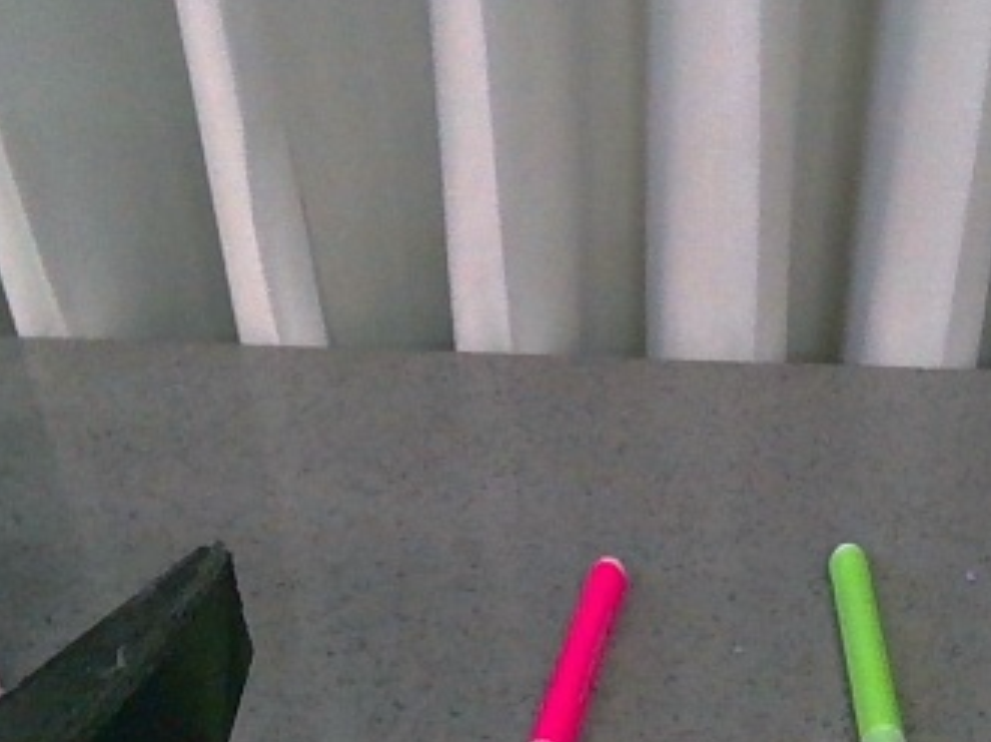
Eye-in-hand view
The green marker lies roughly 36 centimetres from the fingertips.
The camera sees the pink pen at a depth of 42 centimetres.
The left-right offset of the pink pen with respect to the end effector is 3 centimetres to the left.
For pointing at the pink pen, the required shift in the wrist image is down.
